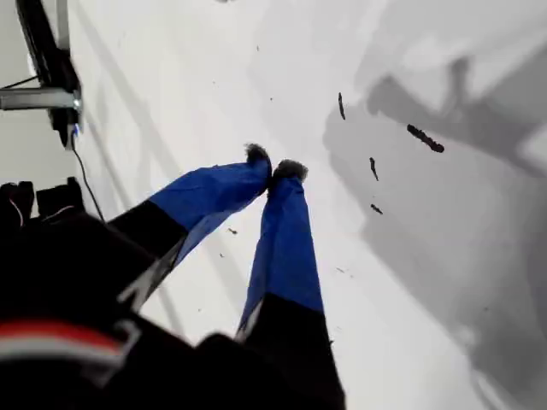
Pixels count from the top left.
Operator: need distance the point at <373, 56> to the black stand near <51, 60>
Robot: about 0.826 m
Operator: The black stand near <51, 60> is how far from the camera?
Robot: about 0.789 m
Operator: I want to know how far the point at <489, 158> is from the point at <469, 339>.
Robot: about 0.056 m
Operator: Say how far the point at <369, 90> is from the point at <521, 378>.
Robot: about 0.094 m
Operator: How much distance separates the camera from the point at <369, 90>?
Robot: about 0.131 m
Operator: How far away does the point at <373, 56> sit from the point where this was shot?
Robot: about 0.128 m
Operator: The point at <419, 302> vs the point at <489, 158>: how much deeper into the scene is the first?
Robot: about 0.028 m
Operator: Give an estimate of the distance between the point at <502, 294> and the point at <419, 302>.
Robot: about 0.027 m
